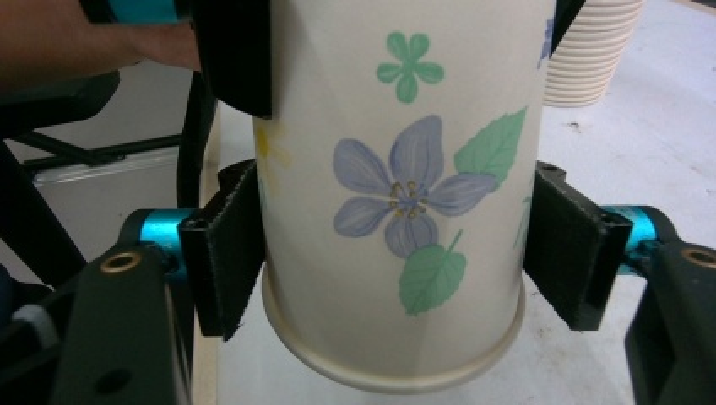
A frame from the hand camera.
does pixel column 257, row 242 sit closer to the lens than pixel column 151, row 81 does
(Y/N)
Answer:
Y.
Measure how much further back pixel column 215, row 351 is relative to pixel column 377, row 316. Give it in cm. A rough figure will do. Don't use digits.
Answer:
Nine centimetres.
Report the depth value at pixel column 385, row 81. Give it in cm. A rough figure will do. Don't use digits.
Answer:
Six centimetres.
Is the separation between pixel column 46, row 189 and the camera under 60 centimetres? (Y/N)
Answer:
N.
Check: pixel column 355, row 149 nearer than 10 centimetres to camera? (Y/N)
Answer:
Y.
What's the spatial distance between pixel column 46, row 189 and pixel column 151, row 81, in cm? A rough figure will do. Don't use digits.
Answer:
Sixty-nine centimetres.
